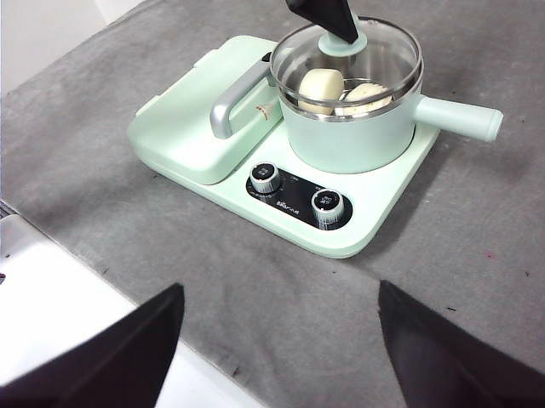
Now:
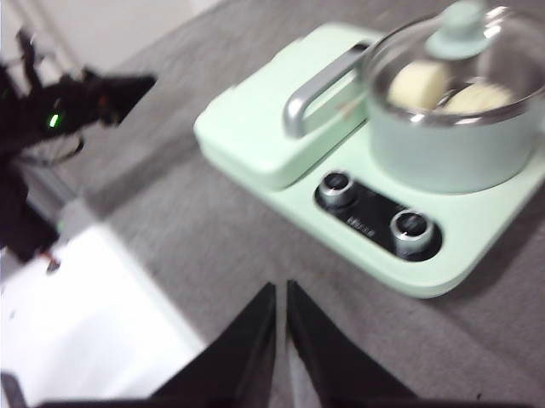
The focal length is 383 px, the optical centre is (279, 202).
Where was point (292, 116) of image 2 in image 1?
[219, 119]
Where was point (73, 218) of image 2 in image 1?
[10, 231]
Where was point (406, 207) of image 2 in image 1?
[322, 187]
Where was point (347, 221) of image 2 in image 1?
[276, 204]
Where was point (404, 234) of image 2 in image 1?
[323, 208]
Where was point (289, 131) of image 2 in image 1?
[218, 132]
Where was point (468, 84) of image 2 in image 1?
[357, 85]
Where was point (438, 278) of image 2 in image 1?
[351, 239]
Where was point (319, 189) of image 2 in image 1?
[250, 179]
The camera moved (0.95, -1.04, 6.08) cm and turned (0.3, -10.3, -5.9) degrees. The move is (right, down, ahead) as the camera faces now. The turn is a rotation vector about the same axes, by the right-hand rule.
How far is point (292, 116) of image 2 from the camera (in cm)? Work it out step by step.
In image 1: (219, 119)
Lens distortion: small
Corrected for the turn = (219, 119) rotated by (-0.3, 10.3, 5.9) degrees = (297, 120)
Shift in x = 297 - 292 = 5 px, too small to triangulate
Depth ≈ 39.7 cm
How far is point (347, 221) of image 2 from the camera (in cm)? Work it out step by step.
In image 1: (276, 204)
Lens distortion: small
Corrected for the turn = (276, 204) rotated by (-0.3, 10.3, 5.9) degrees = (345, 209)
Shift in y = 209 - 221 = -12 px
Pixels from centre = 209 - 202 = 7 px
Depth = (focal length × move down - pixels from centre × move ahead) / shift = (383 × (-1.04) - 7 × 6.08) / (-12) = (-398.32 - 42.56) / (-12) = -440.88 / (-12) = 36.7 cm
